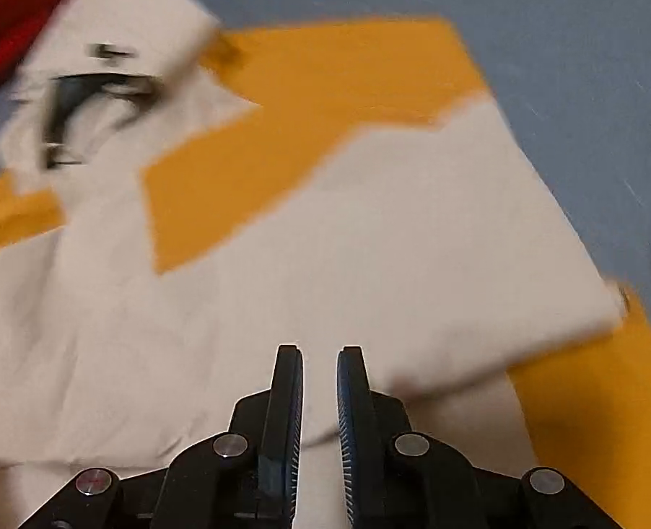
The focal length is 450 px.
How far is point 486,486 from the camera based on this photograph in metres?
0.074

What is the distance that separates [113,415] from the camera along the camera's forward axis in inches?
9.46

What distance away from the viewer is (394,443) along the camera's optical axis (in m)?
0.082

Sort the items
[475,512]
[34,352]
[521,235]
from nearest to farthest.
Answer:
1. [475,512]
2. [521,235]
3. [34,352]

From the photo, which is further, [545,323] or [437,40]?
[437,40]

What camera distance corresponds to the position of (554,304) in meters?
0.200

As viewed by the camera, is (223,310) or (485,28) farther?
(485,28)

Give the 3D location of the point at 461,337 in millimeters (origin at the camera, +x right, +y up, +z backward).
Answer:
(68, -37, -213)

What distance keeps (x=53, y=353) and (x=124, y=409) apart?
0.079 m

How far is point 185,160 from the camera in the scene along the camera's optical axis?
0.306 meters

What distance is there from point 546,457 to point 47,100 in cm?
47.2

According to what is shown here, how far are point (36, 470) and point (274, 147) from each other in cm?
27.9

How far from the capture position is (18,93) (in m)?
0.464

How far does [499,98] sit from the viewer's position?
27.5 cm

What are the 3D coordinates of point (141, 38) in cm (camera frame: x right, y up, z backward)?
(-15.2, 18.6, -31.3)

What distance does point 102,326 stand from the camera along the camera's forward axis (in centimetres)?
26.9

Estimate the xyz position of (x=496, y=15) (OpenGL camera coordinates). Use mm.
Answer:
(148, 209, -317)

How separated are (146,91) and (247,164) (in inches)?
5.31

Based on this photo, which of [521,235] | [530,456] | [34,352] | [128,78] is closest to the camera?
[530,456]

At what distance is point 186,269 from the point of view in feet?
0.898

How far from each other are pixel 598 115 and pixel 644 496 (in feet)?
0.776

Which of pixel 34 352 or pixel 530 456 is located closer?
pixel 530 456

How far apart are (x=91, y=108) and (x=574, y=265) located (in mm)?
415
